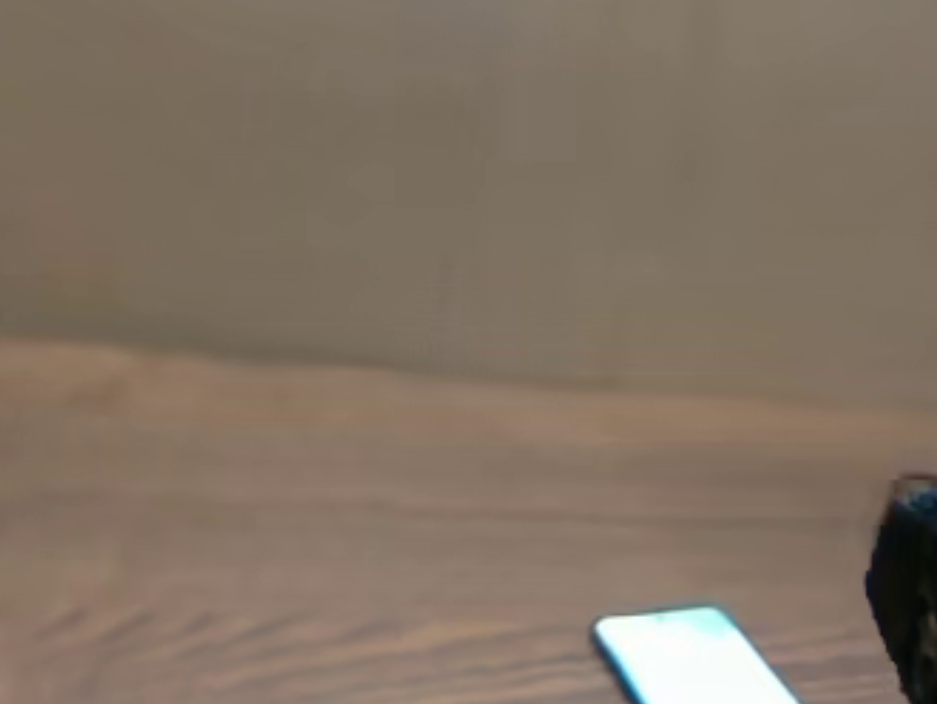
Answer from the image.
Q1. How far off are the gripper fingertips from the phone?
A1. roughly 15.4 inches

